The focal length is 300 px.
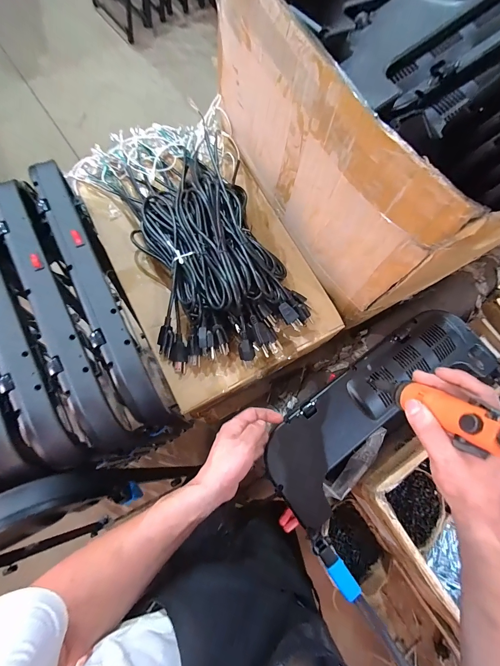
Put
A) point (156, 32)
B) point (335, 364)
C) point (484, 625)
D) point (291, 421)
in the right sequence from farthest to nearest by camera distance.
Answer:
point (156, 32) → point (335, 364) → point (291, 421) → point (484, 625)

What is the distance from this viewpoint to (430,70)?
379mm

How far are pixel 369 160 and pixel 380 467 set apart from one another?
57.6 centimetres

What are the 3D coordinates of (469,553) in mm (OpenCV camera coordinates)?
(224, 225, 303)

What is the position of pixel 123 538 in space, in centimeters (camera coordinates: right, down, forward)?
(-15.8, 25.7, 37.2)

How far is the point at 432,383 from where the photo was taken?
0.366 meters

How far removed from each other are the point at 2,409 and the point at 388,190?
22.17 inches

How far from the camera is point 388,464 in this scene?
0.614 meters

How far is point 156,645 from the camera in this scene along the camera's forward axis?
0.262 meters

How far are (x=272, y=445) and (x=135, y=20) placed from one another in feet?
9.081

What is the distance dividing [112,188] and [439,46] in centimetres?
58.2

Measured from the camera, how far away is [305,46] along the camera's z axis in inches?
14.08

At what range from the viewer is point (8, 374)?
0.397 m

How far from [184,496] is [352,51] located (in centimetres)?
63.1

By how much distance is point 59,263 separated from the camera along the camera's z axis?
0.439m

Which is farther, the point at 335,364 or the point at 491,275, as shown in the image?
the point at 491,275

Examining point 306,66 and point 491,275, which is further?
point 491,275

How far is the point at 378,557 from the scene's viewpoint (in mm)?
687

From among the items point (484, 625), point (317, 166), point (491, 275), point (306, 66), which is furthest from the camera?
point (491, 275)

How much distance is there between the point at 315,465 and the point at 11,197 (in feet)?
2.151

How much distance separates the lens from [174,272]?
0.522m

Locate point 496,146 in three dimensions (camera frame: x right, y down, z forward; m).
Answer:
(0.223, -0.169, 0.269)

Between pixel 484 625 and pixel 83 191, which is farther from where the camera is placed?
pixel 83 191
